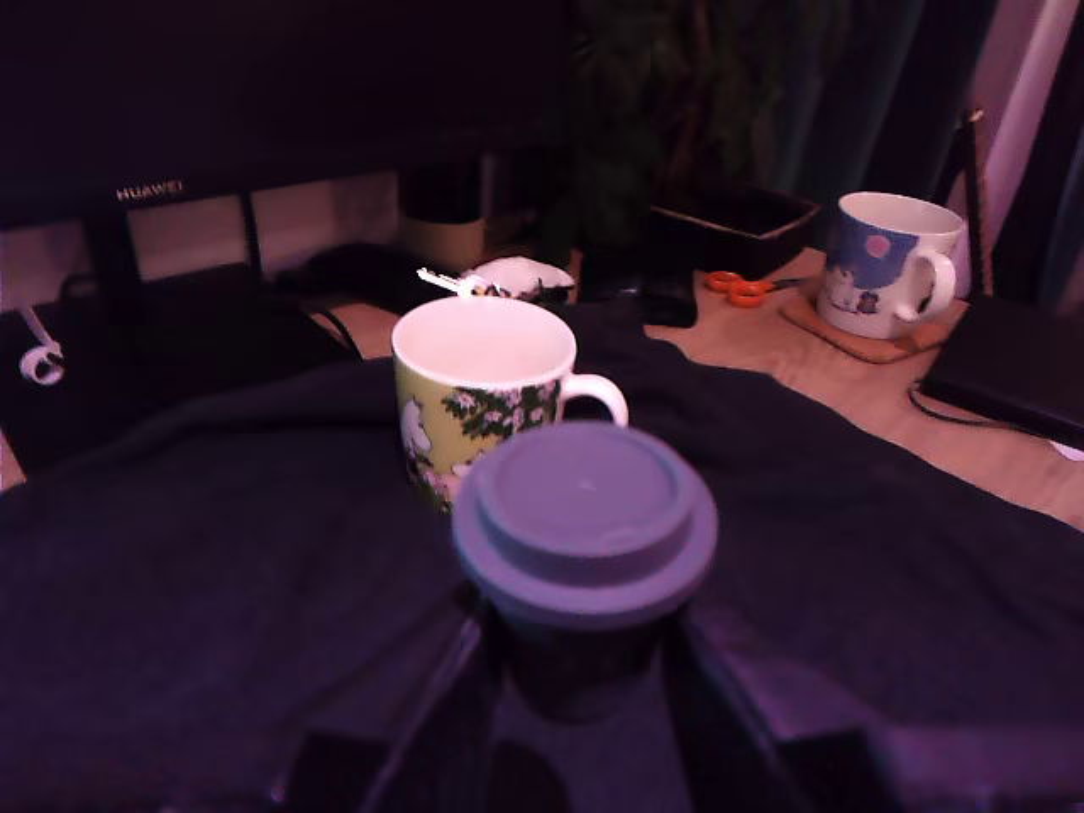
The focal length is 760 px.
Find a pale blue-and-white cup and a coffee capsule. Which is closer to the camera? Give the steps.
Pale blue-and-white cup: at (884, 265), depth ≈ 51.0 cm
Coffee capsule: at (583, 527), depth ≈ 9.4 cm
Depths: 9.4 < 51.0
Answer: coffee capsule
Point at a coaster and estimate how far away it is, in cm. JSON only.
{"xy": [846, 331], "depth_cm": 54.6}
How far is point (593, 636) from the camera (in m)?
0.098
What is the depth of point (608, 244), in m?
0.623
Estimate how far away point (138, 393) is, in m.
0.411
